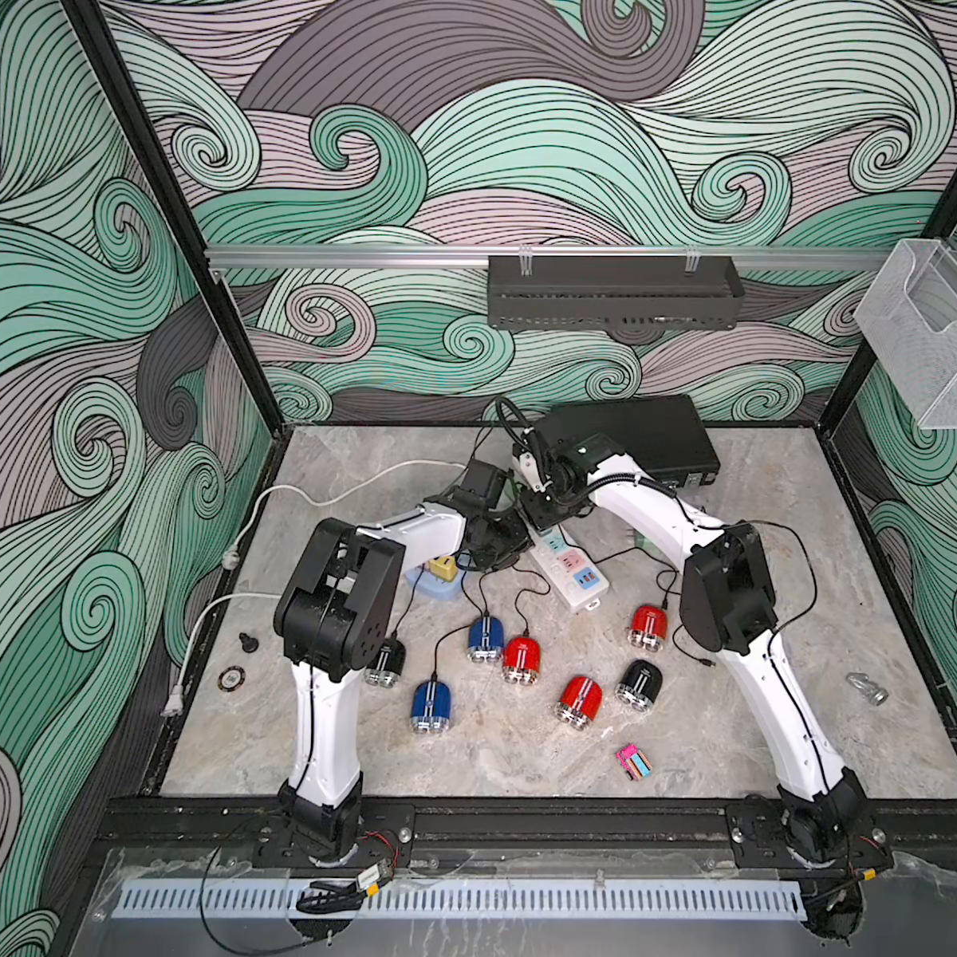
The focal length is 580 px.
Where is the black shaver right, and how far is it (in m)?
(641, 683), 0.852 m
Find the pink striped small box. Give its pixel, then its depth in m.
(637, 766), 0.777 m
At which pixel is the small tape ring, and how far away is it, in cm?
(231, 679), 88.6 cm
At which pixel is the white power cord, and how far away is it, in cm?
(229, 559), 106.0 cm
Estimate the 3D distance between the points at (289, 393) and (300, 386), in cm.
3.2
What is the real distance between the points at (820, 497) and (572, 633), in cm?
56.6
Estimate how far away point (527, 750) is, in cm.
82.3
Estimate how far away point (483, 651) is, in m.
0.88
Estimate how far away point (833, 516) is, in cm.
108.7
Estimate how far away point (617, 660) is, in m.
0.91
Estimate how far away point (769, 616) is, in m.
0.64
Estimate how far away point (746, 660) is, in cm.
63.6
